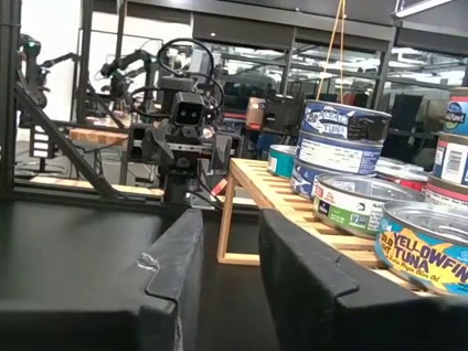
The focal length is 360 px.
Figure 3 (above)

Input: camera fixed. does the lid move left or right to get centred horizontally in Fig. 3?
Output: Left.
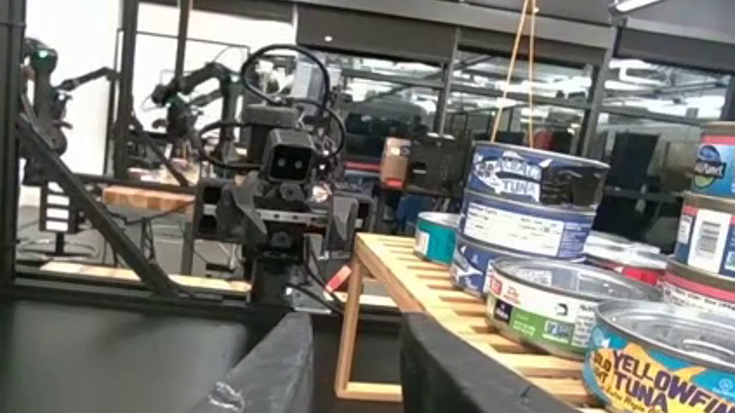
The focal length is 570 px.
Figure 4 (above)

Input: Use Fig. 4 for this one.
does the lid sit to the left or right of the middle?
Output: Right.
